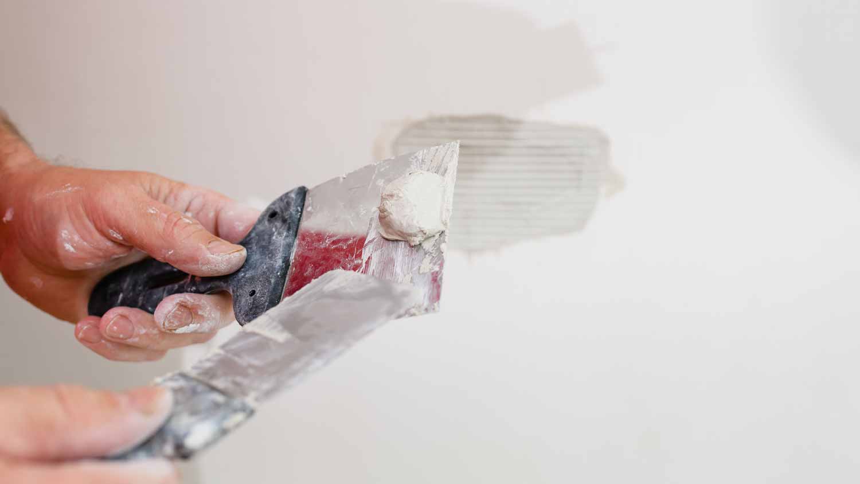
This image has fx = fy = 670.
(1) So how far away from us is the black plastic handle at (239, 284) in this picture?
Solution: ~355 millimetres
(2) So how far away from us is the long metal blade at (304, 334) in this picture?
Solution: ~271 millimetres
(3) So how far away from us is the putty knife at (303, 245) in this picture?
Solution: ~345 millimetres
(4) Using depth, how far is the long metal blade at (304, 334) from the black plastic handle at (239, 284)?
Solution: ~99 millimetres
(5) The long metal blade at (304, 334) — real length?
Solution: ~90 millimetres
